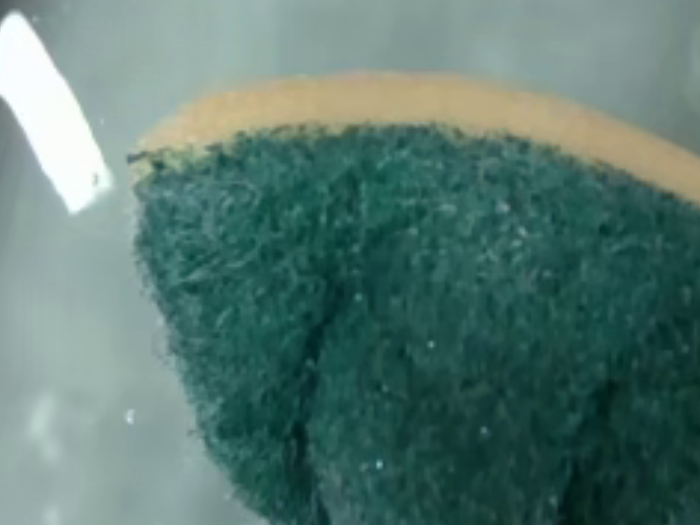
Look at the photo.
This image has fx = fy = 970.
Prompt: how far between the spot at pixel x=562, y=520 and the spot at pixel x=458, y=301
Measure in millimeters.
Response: I'd say 21 millimetres.

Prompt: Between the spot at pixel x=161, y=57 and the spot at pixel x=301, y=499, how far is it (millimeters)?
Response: 130 millimetres

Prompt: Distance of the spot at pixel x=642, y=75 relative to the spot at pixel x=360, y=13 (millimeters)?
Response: Just about 57 millimetres.

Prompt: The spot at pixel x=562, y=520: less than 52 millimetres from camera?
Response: No.

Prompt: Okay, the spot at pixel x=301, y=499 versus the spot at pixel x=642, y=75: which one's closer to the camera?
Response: That's the spot at pixel x=301, y=499.

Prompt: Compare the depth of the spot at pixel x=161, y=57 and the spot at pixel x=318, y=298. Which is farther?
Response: That would be the spot at pixel x=161, y=57.

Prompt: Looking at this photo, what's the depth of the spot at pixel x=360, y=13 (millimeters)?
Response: I'd say 188 millimetres.

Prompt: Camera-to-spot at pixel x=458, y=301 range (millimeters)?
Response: 67 millimetres, roughly.

